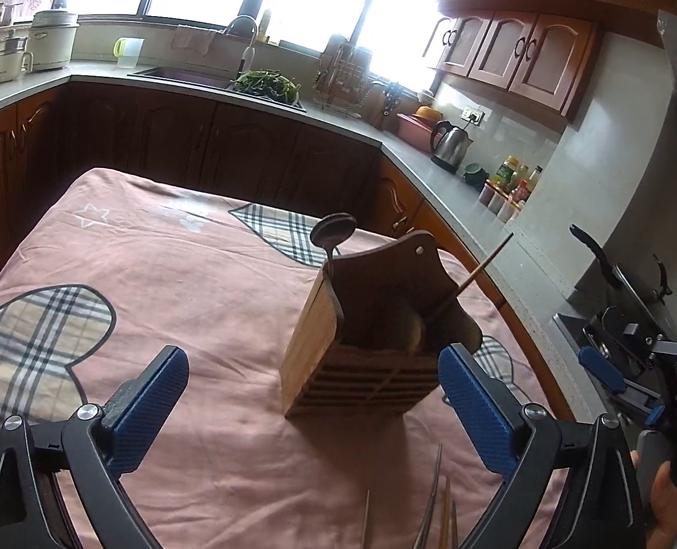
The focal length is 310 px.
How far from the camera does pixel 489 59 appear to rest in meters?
1.01

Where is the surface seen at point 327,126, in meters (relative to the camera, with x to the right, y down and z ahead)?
(-0.036, -0.605, 1.180)

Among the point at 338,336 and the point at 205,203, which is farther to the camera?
the point at 205,203

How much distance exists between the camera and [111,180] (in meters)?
0.41

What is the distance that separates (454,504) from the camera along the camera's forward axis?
0.25m

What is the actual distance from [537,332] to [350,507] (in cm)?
49.2

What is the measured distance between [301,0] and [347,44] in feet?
1.71

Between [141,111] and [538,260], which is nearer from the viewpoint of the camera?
[538,260]

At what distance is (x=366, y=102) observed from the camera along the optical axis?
150.6 cm

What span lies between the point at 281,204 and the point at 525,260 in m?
1.04

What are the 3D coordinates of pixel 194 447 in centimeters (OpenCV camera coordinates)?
(-11.3, 14.4, 20.6)

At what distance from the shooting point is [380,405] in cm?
29.2

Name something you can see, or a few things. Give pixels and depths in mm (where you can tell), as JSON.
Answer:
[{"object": "kettle", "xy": [449, 144], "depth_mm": 1357}, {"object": "pink cloth", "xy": [123, 280], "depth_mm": 293}, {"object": "wooden chopstick", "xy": [482, 268], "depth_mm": 284}, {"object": "grey counter", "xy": [426, 160]}, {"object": "dark spoon", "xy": [333, 232], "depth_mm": 209}, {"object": "wooden utensil holder", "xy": [360, 331]}]

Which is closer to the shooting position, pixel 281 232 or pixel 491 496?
pixel 491 496

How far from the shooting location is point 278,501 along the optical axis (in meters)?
0.20

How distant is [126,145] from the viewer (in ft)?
3.30

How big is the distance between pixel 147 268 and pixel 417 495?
392mm

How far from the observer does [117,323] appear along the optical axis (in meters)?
0.25
